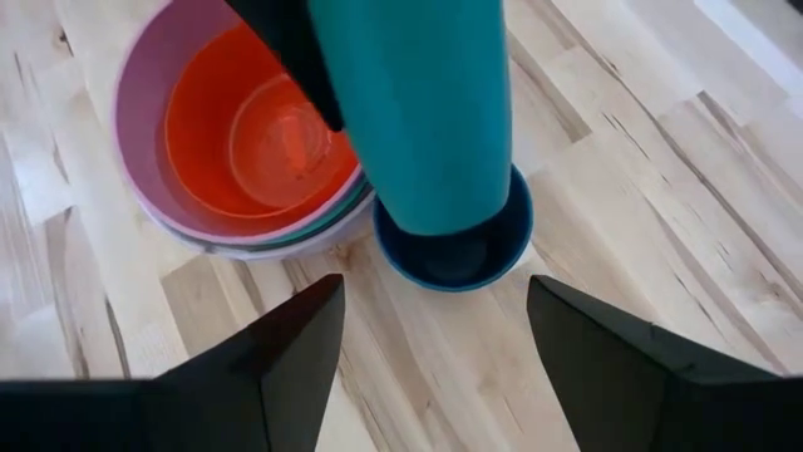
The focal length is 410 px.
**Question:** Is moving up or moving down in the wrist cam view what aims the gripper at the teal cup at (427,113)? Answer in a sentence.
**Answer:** In the wrist camera image, pointing straight at the teal cup at (427,113) requires the gripper to move up.

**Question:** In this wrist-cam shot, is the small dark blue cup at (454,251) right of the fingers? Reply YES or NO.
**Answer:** YES.

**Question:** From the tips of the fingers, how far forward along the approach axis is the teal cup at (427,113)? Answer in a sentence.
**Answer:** Along where the gripper points, the separation between its tips and the teal cup at (427,113) is 4.4 centimeters.

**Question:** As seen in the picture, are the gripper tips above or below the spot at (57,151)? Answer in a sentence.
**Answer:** The gripper tips appear below the spot at (57,151) in the picture.

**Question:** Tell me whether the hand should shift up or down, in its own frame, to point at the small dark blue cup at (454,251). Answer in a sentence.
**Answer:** For pointing at the small dark blue cup at (454,251), the required vertical shift in the tool frame is down.

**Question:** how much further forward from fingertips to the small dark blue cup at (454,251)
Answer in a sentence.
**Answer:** The approach-axis offset between the TCP and the small dark blue cup at (454,251) is 16.6 centimeters.

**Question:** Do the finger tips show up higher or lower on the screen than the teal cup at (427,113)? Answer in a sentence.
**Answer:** The finger tips are lower in the picture.

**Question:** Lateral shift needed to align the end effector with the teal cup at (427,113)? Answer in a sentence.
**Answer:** Lining my fingers up with the teal cup at (427,113) takes a sideways move of 0.2 centimeters left.

